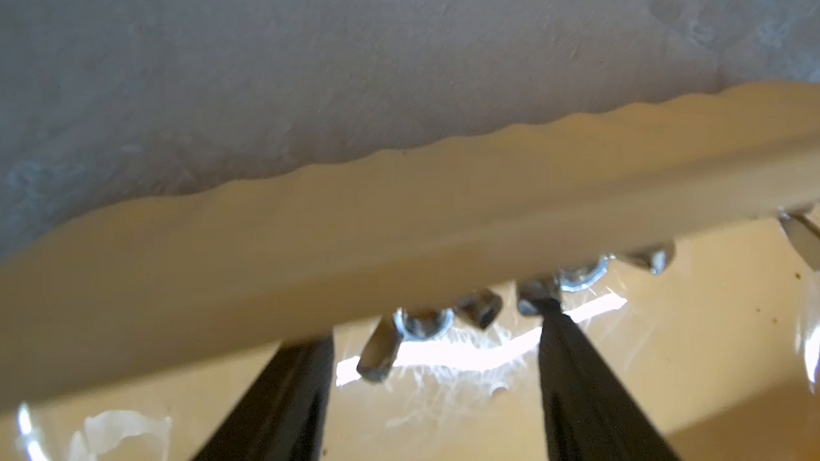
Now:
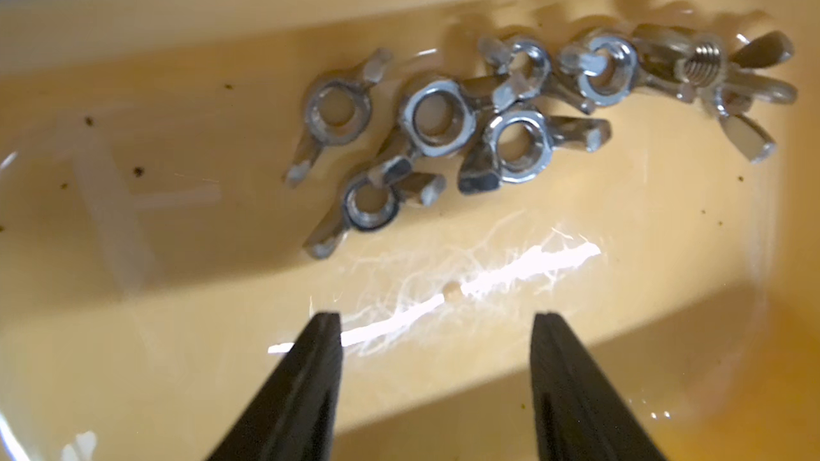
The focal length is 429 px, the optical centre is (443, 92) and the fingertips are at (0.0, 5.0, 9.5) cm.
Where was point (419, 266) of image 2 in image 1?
[468, 371]
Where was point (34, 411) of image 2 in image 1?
out of view
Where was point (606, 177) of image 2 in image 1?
[659, 279]
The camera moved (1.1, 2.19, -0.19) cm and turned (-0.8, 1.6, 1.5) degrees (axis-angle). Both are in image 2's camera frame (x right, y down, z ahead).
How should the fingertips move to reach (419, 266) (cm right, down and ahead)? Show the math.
Match in image 1: (468, 371)
Lens distortion: small
Without the rotation = (468, 371) rotated by (0.8, -1.6, -1.5) degrees = (463, 362)
Parallax in y = 362 - 266 = 96 px
Pixels from centre = 362 - 92 = 270 px
Depth = (focal length * move down - pixels from centre * move ahead) / parallax = (429 * 2.19 - 270 * (-0.19)) / 96 = (939.51 - (-51.3)) / 96 = 990.81 / 96 = 10.3 cm
Right of the camera ~ -0.6 cm
Down from the camera ~ 3.9 cm
Offset = (right, down, depth) - fingertips = (-0.6, 3.9, 10.3) - (0.0, 5.0, 9.5) = (-0.6, -1.1, 0.8) cm
Would the fingertips close on that exact spot? maybe
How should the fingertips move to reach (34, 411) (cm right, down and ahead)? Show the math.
Match in image 1: out of view, so can't triangulate
Estimated depth ~ 9.5 cm
Right of the camera ~ -9.1 cm
Down from the camera ~ 6.7 cm
Offset = (right, down, depth) - fingertips = (-9.1, 6.7, 9.5) - (0.0, 5.0, 9.5) = (-9.1, 1.7, 0.0) cm
Would the fingertips close on that exact spot? no
